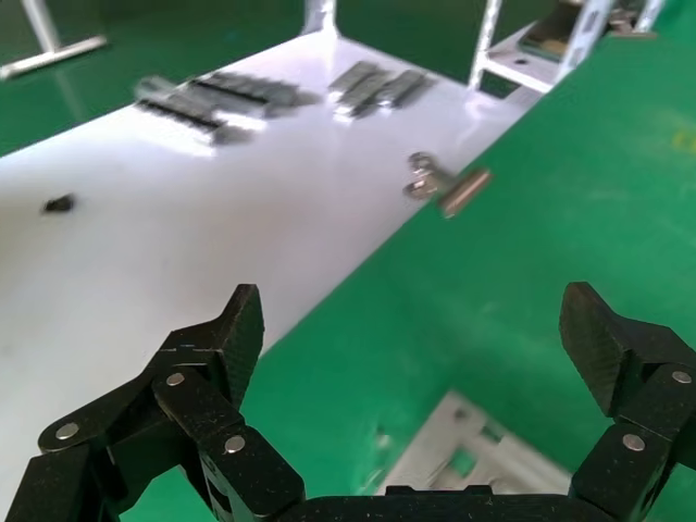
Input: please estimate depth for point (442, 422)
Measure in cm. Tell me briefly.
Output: 25 centimeters from the camera.
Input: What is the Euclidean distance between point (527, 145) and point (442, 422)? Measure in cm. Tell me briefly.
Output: It comes to 29 centimeters.
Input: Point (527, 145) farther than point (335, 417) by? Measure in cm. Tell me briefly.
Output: Point (527, 145) is 18 centimeters farther back.
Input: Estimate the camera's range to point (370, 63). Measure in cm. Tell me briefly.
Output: It's 65 centimeters away.
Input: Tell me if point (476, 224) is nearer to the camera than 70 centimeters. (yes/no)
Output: yes
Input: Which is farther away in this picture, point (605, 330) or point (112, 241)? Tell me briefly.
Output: Point (112, 241) is more distant.
